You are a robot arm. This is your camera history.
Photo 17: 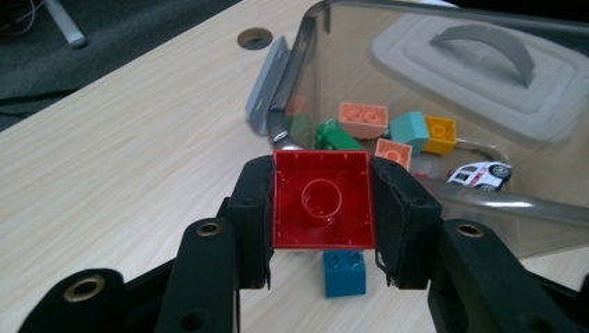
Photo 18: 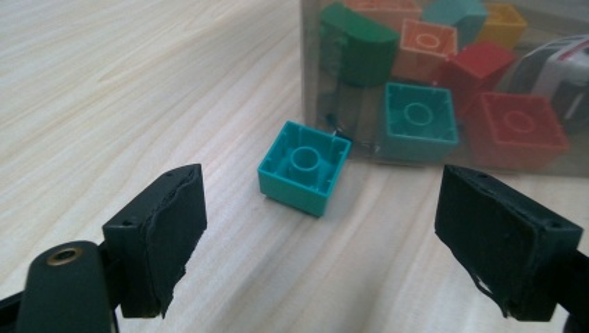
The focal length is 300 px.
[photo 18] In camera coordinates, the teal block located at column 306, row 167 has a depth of 13.9 cm.
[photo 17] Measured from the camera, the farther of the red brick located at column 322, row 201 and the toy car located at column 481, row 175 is the toy car.
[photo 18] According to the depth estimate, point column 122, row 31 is 22.4 cm from the camera.
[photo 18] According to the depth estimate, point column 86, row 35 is 22.0 cm from the camera.
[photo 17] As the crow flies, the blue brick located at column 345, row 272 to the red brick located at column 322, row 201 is 14.5 cm.
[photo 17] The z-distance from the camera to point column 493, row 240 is 6.7 cm.
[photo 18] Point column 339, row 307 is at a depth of 11.8 cm.
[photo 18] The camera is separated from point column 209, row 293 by 12.0 cm.
